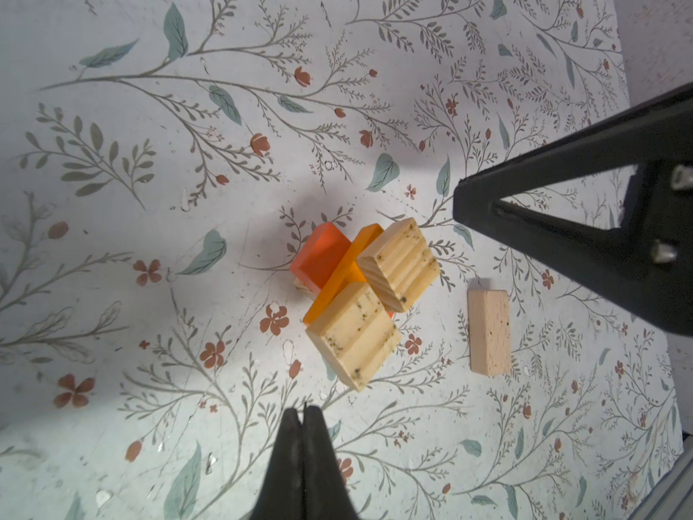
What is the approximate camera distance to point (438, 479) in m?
0.221

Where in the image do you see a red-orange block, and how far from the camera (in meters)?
(321, 257), 0.146 meters

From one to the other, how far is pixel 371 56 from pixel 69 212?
0.208m

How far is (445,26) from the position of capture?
10.26 inches

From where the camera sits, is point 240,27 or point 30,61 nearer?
point 30,61

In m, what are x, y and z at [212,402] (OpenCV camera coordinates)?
(-0.068, 0.068, 0.141)

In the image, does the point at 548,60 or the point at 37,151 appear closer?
the point at 37,151

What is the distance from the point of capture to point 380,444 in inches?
7.69

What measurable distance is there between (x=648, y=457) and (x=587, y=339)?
0.179 metres

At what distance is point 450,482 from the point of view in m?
0.227

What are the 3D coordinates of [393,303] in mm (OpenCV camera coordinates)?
(20, 18, 137)

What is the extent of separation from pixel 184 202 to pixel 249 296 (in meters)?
0.057

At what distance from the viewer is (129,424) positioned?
0.121 m

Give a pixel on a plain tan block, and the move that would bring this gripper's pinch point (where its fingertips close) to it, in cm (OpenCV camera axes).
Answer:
(490,330), offset (12.1, 0.0, 14.6)

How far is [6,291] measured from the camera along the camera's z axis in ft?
0.328

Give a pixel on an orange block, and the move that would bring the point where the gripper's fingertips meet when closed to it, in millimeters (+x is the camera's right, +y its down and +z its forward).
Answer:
(341, 274), offset (11, -44, 46)

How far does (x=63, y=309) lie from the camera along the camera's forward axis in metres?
0.110

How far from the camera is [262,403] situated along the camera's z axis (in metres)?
0.155

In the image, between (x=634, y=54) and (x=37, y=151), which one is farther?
(x=634, y=54)

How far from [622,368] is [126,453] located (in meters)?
0.489
